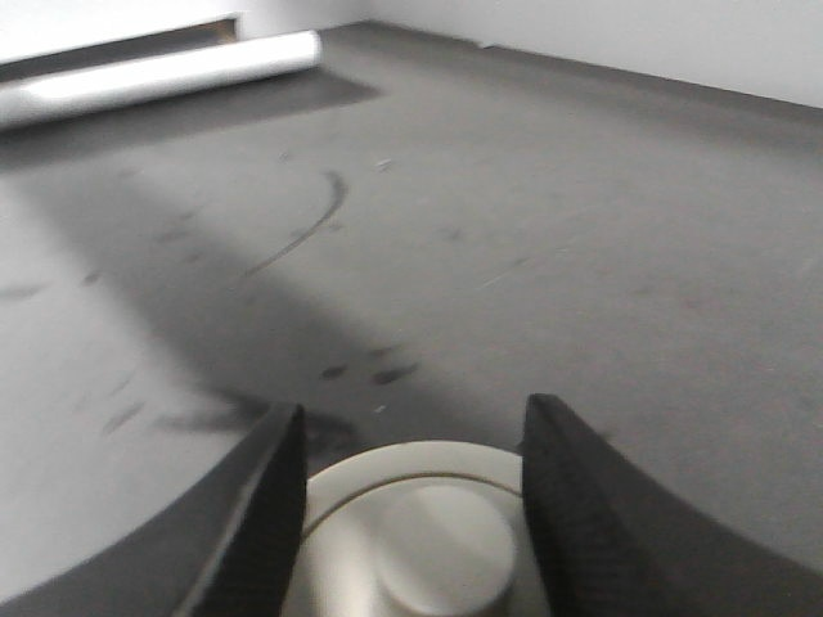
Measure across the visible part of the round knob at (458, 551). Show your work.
Actual size ≈ 2.0 cm
Opposite edges: (377, 551), (515, 551)
Size in pixels = 515 - 377 = 138 px
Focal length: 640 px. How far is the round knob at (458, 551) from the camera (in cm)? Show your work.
Depth = focal length * actual size / size in pixels = 640 * 2.0 / 138 = 9.3 cm
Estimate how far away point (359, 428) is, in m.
0.26
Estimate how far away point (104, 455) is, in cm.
25.1
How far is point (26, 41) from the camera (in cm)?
72.3
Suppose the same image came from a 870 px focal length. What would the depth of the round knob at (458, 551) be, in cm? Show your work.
Depth = focal length * actual size / size in pixels = 870 * 2.0 / 138 = 12.6 cm
